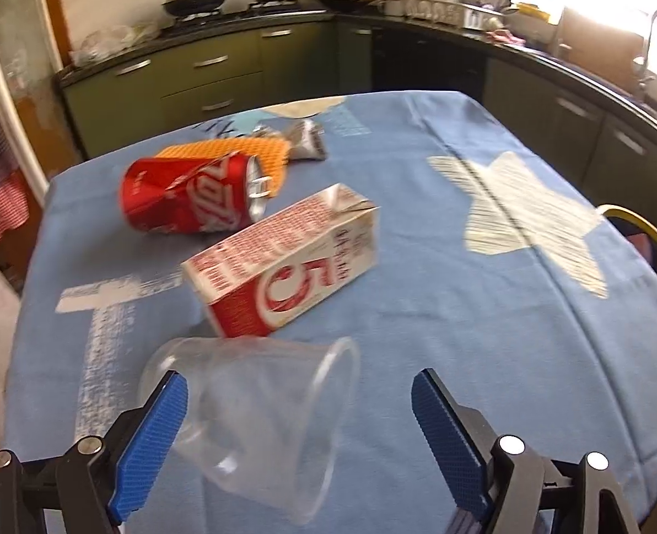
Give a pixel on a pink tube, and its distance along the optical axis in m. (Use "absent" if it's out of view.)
absent
How far off is the crumpled foil scrap from whoever took this picture? I need it in m. (Use "absent" if it's out of view.)
Its depth is about 0.337 m.
What's the range from the camera to the blue-clothed table @ (491, 367)? I need it in m. (Use "absent" if it's out of view.)
It's roughly 0.181 m from the lens.
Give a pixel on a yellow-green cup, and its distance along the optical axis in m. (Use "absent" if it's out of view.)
absent
Distance of the spot at (213, 31) from the lens? I need it in m.
1.117 m or so.
